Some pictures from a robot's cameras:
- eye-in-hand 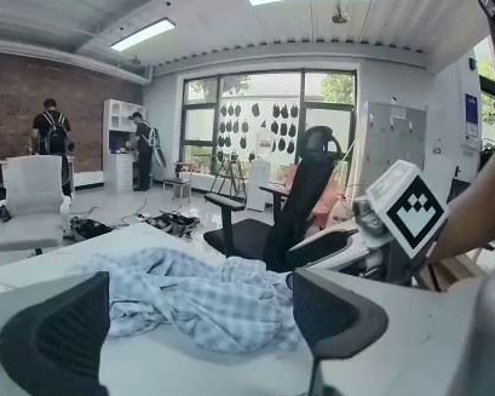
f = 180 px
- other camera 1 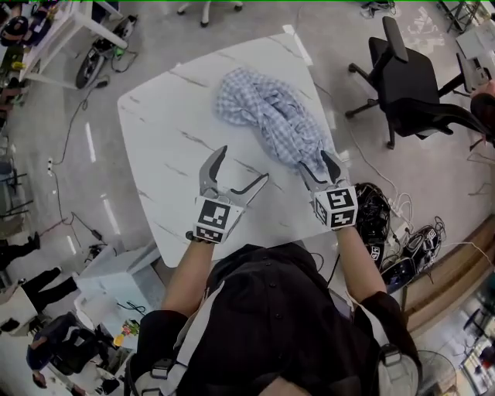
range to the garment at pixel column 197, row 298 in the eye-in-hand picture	0.23 m.
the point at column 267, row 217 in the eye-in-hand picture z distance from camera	2.96 m.
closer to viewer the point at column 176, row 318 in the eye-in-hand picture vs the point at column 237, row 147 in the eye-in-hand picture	The point at column 176, row 318 in the eye-in-hand picture.
